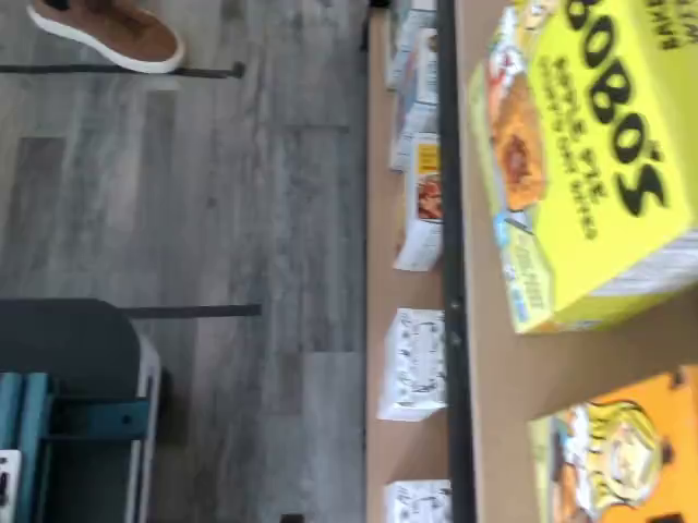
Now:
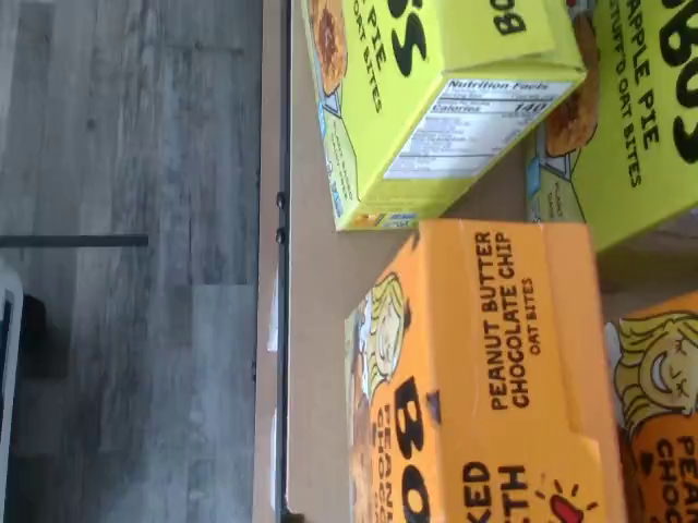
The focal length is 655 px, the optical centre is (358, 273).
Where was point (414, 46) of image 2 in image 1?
[648, 192]
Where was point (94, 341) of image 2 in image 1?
[212, 408]
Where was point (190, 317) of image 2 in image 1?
[300, 385]
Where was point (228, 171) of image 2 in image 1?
[335, 243]
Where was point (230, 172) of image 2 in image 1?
[337, 244]
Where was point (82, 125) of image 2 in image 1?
[203, 203]
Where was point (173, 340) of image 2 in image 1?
[285, 407]
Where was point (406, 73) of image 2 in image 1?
[634, 213]
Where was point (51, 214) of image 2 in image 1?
[174, 286]
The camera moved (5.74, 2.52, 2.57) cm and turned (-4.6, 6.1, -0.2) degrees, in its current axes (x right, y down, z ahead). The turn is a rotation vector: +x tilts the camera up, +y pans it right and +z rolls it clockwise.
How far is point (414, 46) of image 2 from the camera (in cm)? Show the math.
Same point in image 1: (648, 192)
Lens distortion: small
Without the rotation = (648, 192) rotated by (4.6, -6.1, 0.2) degrees = (572, 143)
Shift in x = 572 − 414 = 158 px
Pixels from centre = 572 − 358 = 214 px
Depth = (focal length × move right − pixels from centre × move ahead) / shift = (655 × 5.74 − 214 × 2.57) / 158 = (3759.7 − 549.98) / 158 = 3209.72 / 158 = 20.3 cm
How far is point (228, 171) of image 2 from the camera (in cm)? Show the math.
Same point in image 1: (335, 243)
Lens distortion: small
Without the rotation = (335, 243) rotated by (4.6, -6.1, 0.2) degrees = (264, 189)
Shift in x = 264 − 228 = 36 px
Pixels from centre = 264 − 358 = -94 px
Depth = (focal length × move right − pixels from centre × move ahead) / shift = (655 × 5.74 − (-94) × 2.57) / 36 = (3759.7 − (-241.58)) / 36 = 4001.28 / 36 = 111.1 cm
